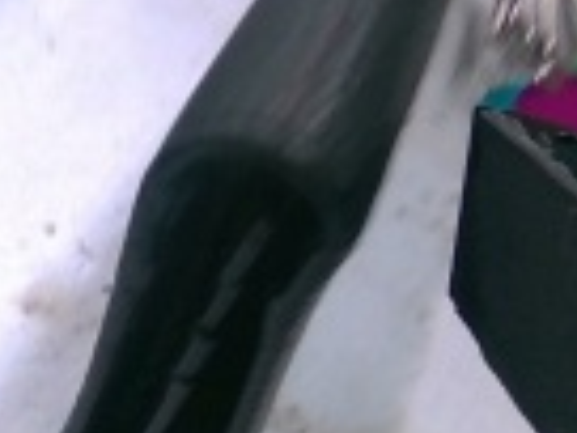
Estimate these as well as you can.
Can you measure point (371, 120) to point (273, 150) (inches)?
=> 0.5 inches
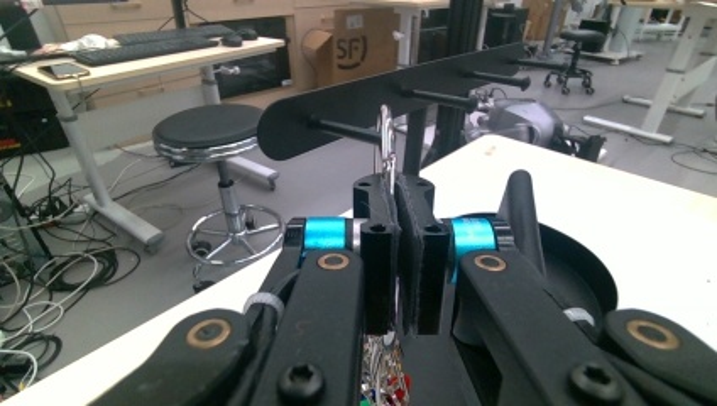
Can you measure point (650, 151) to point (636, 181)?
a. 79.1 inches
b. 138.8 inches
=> a
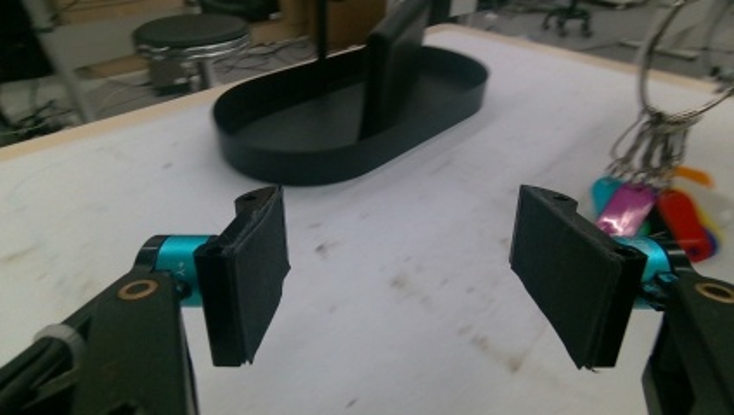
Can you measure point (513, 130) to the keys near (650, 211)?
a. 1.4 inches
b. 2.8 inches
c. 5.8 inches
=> c
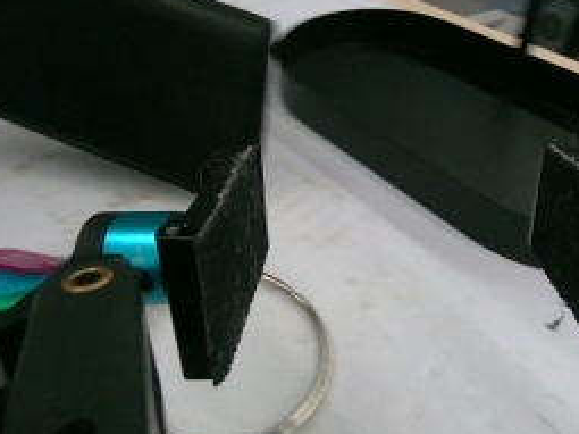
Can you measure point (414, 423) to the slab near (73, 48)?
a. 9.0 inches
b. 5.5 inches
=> a
